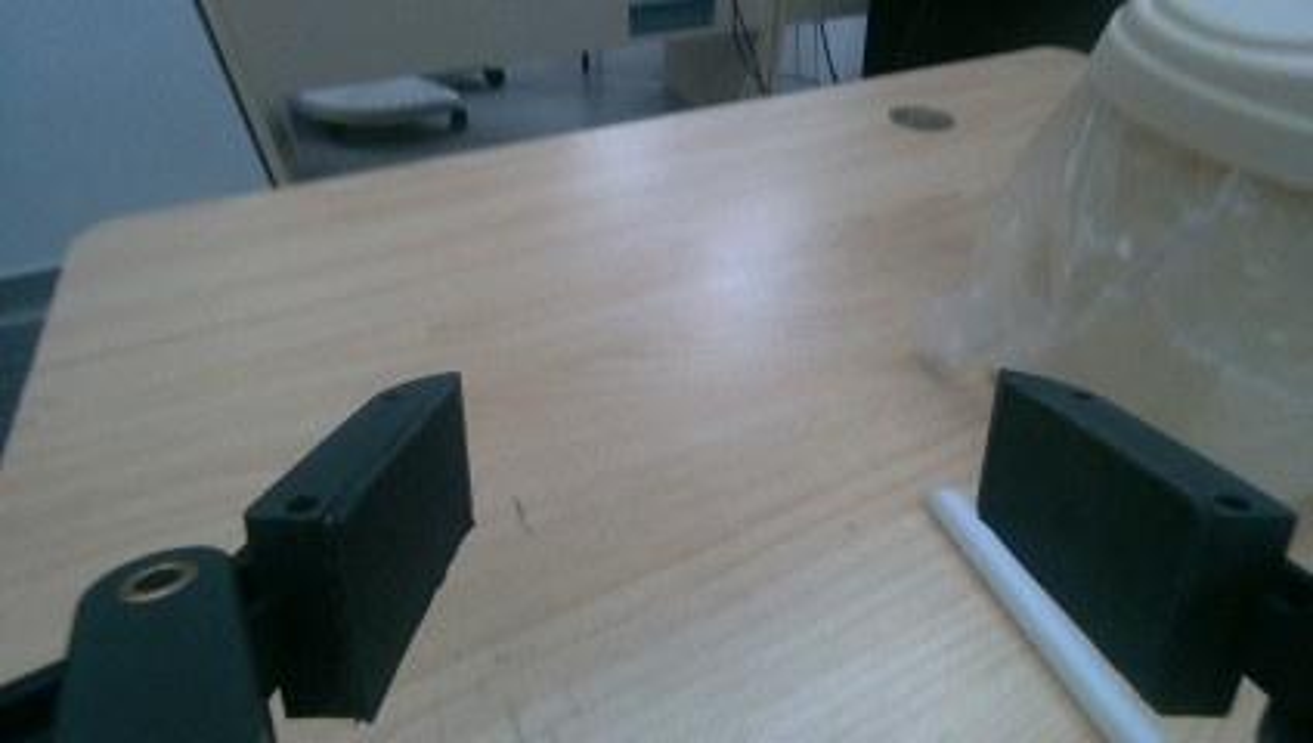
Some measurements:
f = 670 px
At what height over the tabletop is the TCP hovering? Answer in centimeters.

about 11.6 cm

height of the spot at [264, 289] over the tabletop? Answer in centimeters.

about 0.0 cm

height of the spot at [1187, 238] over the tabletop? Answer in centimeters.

about 9.8 cm

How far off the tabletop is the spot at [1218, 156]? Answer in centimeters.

about 12.1 cm

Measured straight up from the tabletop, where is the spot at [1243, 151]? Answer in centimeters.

about 12.4 cm

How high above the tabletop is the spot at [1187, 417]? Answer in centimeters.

about 4.4 cm

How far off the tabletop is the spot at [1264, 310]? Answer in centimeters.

about 8.6 cm

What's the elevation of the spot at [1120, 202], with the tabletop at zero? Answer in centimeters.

about 9.9 cm

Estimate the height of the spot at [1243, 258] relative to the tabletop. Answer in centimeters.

about 9.8 cm

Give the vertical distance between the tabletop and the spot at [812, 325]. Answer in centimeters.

about 0.0 cm

